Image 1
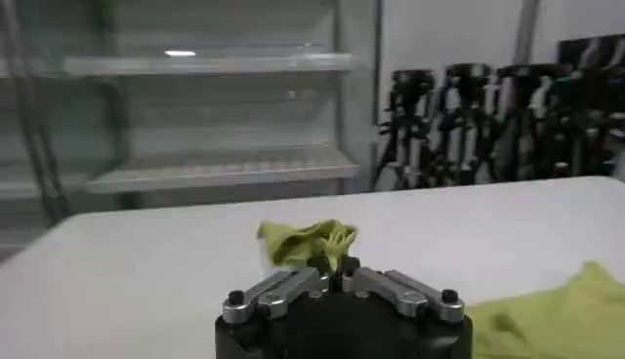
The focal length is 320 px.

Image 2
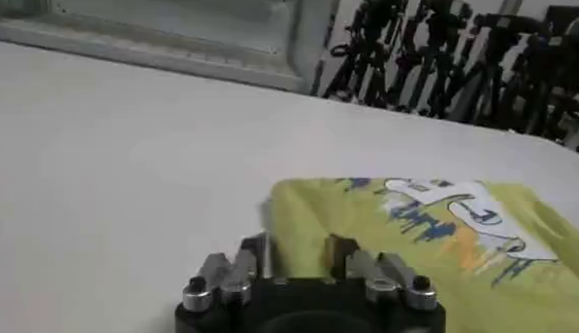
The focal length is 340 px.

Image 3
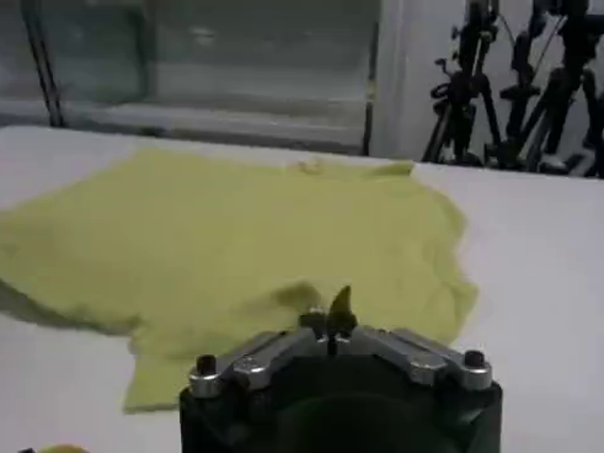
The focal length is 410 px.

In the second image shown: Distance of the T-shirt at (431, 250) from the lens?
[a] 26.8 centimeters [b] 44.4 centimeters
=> [a]
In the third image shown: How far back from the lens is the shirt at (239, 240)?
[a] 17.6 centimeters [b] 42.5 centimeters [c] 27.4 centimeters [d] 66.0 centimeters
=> [b]
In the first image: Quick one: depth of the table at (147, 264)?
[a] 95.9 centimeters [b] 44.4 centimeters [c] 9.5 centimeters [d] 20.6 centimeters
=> [b]
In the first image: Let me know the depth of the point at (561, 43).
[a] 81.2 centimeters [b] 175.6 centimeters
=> [b]
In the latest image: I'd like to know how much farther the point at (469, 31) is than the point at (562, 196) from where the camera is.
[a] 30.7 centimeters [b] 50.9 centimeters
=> [b]
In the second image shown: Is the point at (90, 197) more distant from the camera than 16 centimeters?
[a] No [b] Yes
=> [b]
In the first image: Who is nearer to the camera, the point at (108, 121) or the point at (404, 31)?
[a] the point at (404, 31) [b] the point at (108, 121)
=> [b]
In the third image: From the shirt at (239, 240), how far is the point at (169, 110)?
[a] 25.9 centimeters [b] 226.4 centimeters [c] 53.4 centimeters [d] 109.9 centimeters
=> [d]
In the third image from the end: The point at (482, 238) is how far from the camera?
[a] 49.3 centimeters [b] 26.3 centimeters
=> [a]
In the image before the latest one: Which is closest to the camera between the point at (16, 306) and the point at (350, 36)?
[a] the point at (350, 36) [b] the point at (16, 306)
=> [b]
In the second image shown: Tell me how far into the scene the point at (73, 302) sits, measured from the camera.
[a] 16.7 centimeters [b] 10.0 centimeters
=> [a]
